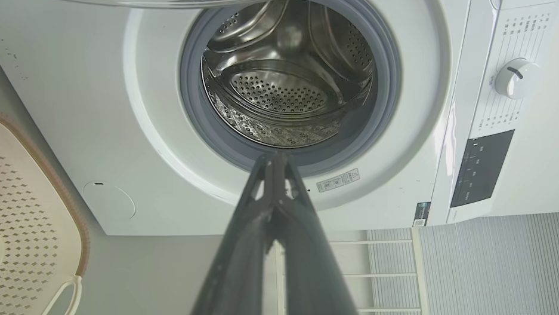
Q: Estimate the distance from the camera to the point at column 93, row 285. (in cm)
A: 67.4cm
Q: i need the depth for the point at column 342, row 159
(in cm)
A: 52.3cm
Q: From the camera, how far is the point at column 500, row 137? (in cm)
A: 48.0cm
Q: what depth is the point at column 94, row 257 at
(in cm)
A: 66.9cm
